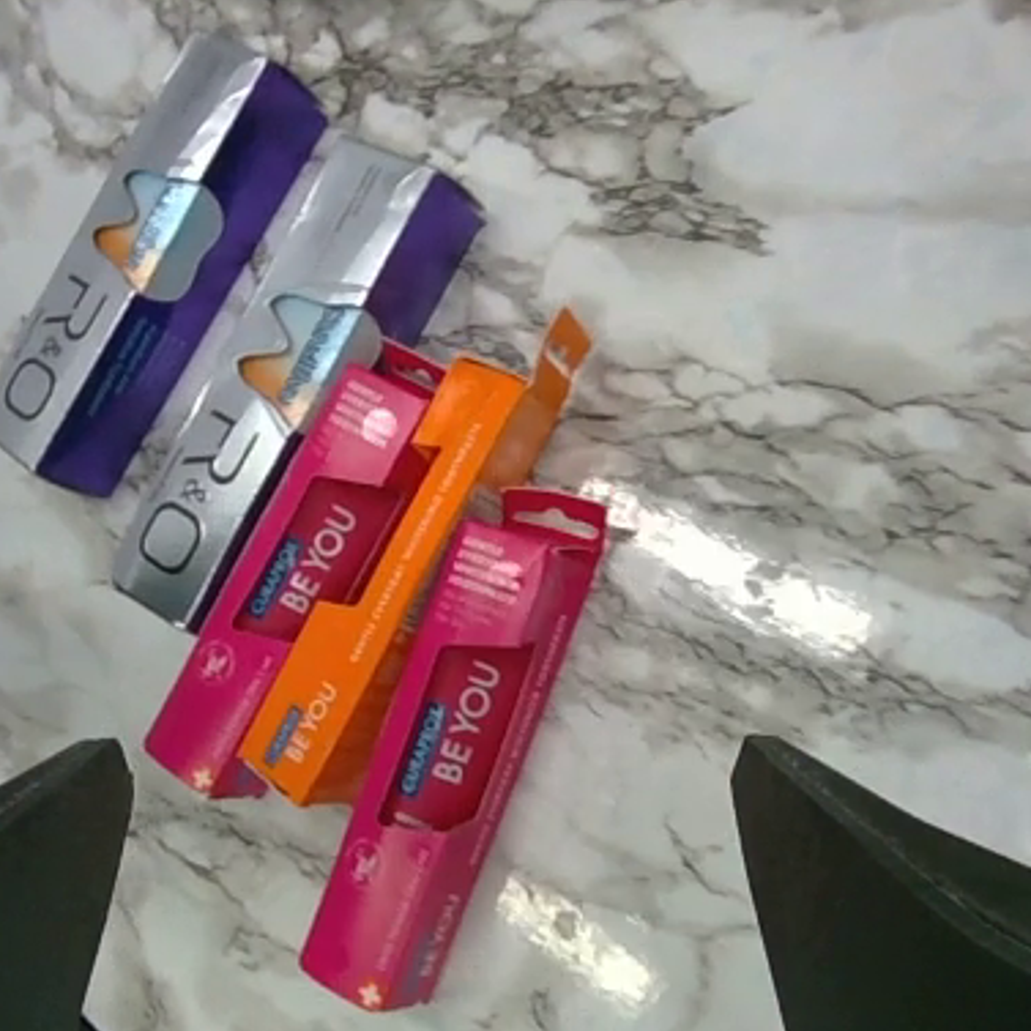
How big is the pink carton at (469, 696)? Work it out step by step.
Actual span ~ 17.6 cm
Opposite edges: (353, 1003), (548, 492)
Span in the image = sqrt((548 - 353)**2 + (1003 - 492)**2) = 547 px
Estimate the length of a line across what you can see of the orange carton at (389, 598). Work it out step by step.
Actual span ~ 15.7 cm
Opposite edges: (283, 792), (511, 375)
Span in the image = sqrt((511 - 283)**2 + (792 - 375)**2) = 475 px
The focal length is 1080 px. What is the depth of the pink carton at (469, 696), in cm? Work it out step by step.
Depth = focal length * actual span / span in the image = 1080 * 17.6 / 547 = 34.7 cm
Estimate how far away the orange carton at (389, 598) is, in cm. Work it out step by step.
Depth = focal length * actual span / span in the image = 1080 * 15.7 / 475 = 35.7 cm
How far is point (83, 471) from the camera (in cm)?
44.3
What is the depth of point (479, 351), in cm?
39.8
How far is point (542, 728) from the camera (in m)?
0.366
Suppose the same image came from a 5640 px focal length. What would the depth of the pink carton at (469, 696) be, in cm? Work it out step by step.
Depth = focal length * actual span / span in the image = 5640 * 17.6 / 547 = 181.5 cm
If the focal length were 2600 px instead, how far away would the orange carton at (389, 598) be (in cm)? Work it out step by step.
Depth = focal length * actual span / span in the image = 2600 * 15.7 / 475 = 85.9 cm
